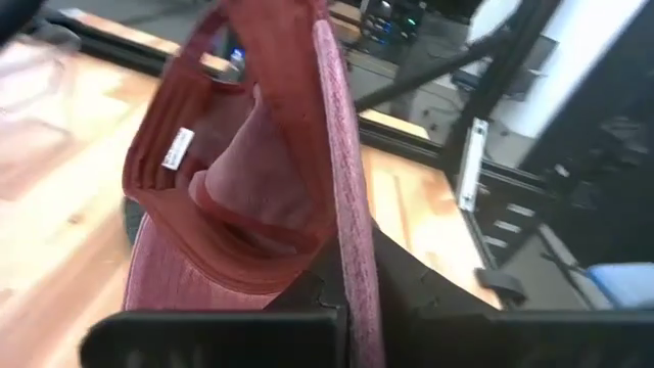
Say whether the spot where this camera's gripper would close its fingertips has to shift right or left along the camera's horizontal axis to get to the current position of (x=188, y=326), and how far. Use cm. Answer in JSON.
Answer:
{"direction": "left", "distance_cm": 2.5}

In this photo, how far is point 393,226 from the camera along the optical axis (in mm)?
415

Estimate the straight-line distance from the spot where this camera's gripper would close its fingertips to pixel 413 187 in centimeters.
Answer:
41.8

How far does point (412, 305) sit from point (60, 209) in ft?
1.092

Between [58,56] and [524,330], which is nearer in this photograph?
[524,330]

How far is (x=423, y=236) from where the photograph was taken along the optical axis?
1.367 ft

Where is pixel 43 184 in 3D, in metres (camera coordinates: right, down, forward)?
(-0.261, -0.002, 0.298)

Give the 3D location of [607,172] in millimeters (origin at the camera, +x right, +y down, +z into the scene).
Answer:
(487, -26, 572)

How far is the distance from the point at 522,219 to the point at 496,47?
0.329 meters

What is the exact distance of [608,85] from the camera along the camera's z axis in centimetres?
223.8

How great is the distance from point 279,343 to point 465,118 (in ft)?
1.852

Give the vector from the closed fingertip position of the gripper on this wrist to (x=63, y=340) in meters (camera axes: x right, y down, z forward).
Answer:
(-0.178, 0.078, 0.098)

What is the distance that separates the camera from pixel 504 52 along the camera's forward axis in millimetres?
474

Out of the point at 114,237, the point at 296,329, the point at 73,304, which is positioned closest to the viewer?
the point at 296,329

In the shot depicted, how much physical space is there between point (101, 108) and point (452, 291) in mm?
493

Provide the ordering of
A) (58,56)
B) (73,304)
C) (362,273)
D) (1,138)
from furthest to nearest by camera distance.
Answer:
(58,56), (1,138), (73,304), (362,273)

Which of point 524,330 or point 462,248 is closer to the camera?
point 524,330

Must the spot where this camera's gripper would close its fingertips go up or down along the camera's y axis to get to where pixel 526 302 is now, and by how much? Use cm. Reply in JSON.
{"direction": "down", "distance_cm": 11.1}

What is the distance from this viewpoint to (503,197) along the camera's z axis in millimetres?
603

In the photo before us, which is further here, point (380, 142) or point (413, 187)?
point (380, 142)

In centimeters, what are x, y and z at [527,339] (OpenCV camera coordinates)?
(2.2, 1.7, 3.6)

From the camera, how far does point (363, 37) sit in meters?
1.676

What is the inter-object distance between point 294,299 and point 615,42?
3172mm

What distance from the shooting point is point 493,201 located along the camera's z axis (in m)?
0.608

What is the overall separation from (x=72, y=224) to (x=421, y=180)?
0.452 m

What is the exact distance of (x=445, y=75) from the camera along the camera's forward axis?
1.644 feet

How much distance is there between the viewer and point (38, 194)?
288 mm
